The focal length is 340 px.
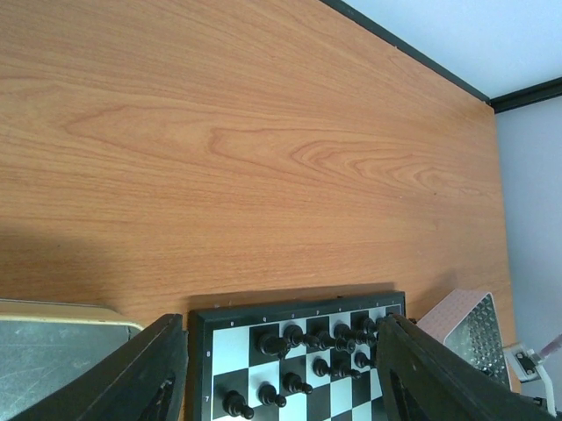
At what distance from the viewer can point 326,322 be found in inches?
13.13

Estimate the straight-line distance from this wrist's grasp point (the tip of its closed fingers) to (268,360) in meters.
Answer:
0.212

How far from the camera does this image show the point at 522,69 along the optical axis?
655 millimetres

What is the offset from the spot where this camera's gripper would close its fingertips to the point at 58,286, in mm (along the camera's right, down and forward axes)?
(-139, 12, 118)

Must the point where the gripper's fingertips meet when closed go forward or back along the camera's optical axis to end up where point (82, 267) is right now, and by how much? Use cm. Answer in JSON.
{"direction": "forward", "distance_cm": 12.8}

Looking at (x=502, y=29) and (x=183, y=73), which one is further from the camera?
(x=502, y=29)

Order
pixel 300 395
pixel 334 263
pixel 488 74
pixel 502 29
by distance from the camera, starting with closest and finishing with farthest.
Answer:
pixel 300 395, pixel 334 263, pixel 502 29, pixel 488 74

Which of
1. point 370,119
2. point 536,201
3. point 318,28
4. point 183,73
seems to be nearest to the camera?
point 183,73

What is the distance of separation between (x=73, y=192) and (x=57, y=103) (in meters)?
0.060

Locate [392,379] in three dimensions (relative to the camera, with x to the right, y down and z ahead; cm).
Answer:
(3.0, 4.4, 8.9)

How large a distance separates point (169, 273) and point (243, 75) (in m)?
0.192

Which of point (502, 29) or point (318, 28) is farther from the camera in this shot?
point (502, 29)

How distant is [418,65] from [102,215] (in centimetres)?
52.2

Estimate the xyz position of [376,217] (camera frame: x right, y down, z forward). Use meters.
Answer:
(0.123, 0.007, 0.430)

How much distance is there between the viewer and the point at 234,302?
0.291m

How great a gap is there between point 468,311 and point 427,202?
163 mm

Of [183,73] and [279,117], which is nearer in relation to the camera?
[183,73]

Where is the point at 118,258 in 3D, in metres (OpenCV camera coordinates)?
(-0.111, 0.033, 0.237)

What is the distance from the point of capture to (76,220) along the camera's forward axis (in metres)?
0.224

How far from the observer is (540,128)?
28.69 inches

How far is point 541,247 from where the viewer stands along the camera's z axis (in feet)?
2.352

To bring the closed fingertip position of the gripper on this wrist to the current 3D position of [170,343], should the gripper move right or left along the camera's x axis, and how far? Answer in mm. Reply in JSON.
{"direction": "left", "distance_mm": 29}

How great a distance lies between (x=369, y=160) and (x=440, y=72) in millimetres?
332

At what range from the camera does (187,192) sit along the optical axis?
0.275 meters

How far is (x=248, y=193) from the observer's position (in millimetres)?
312

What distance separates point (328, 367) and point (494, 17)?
0.543m

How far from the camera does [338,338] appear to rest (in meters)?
0.311
